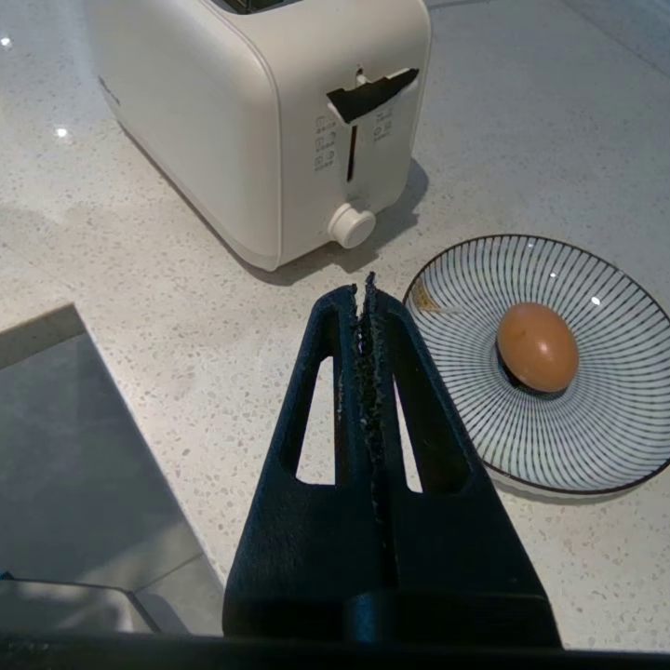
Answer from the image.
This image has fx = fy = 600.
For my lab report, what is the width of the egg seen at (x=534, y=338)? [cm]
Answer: 5.5 centimeters.
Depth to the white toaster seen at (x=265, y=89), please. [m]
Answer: 0.287 meters.
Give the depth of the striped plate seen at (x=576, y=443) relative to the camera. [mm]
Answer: 360 millimeters.
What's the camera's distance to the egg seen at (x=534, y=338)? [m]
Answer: 0.360 meters.
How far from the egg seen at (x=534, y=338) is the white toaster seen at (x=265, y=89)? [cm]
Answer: 21.1 centimeters.
